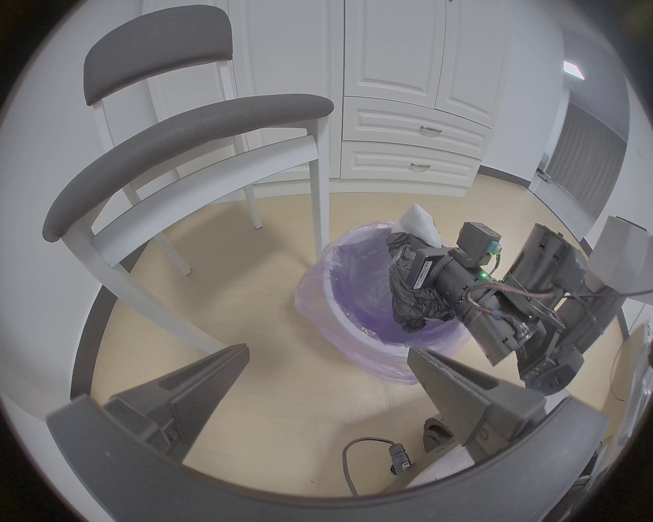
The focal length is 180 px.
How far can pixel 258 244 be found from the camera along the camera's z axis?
629 mm

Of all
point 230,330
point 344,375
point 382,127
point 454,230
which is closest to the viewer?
point 344,375

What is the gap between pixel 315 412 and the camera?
0.992ft

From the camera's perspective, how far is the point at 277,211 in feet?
2.501

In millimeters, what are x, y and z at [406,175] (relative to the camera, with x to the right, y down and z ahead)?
(408, -434, 789)

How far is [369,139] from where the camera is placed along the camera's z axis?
0.650 meters

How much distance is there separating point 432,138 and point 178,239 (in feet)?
4.108

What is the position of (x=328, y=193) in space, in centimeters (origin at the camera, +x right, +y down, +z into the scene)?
(0.3, -12.6, 31.6)

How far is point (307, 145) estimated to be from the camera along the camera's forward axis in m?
0.231

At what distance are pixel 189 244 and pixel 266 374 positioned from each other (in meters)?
0.628

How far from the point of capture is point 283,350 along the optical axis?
0.392 meters

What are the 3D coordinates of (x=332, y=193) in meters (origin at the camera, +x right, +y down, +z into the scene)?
(0.033, -0.346, 0.862)

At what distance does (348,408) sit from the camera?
30.7 centimetres

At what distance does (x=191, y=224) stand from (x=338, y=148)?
781mm

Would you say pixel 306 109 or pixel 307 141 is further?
pixel 307 141

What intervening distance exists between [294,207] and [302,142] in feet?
1.882

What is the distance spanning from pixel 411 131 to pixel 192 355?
1.121 metres

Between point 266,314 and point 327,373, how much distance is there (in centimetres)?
21.9

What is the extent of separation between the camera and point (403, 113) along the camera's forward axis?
21.76 inches

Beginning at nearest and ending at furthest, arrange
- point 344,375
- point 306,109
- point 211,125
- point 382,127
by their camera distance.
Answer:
point 211,125 → point 306,109 → point 344,375 → point 382,127

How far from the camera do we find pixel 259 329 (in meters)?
0.425

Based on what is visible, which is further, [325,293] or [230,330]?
[230,330]

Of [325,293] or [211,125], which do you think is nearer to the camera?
[211,125]
